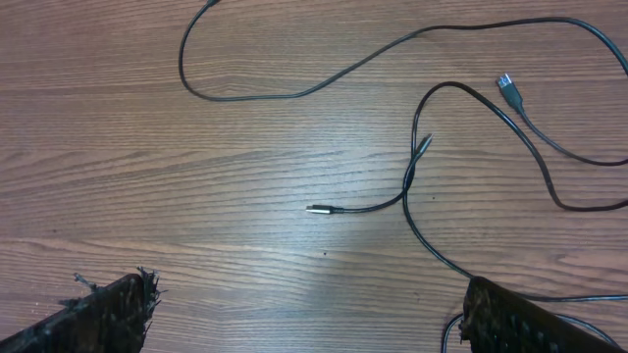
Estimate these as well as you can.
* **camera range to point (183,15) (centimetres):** 44.3
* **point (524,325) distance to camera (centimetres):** 7.0
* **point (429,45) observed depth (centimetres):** 39.9
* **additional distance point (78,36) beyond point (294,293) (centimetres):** 7.5
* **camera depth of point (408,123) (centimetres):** 39.1
